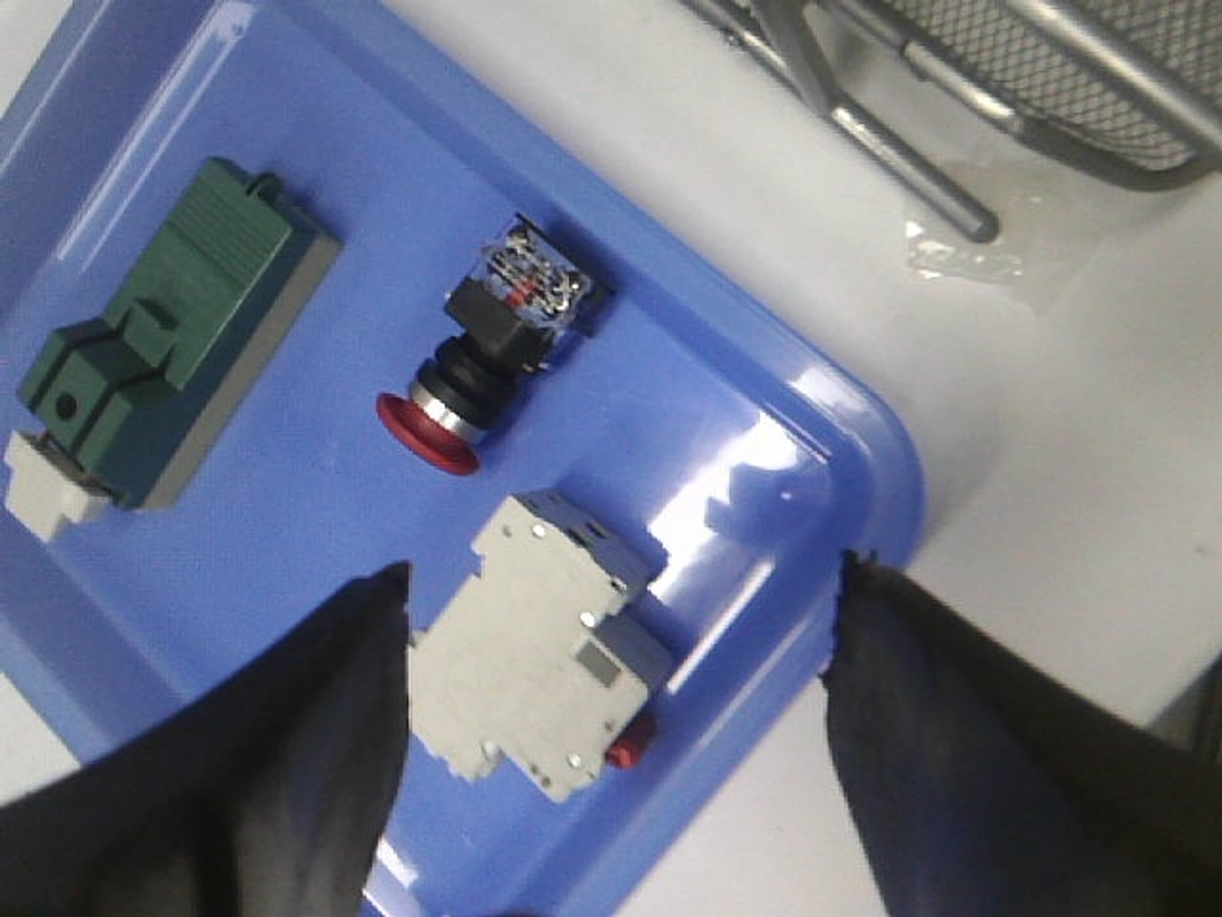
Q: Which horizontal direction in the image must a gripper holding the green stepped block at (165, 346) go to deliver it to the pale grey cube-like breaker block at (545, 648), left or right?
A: Right
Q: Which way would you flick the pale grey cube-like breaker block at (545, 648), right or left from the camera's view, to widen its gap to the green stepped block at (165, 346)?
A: Right
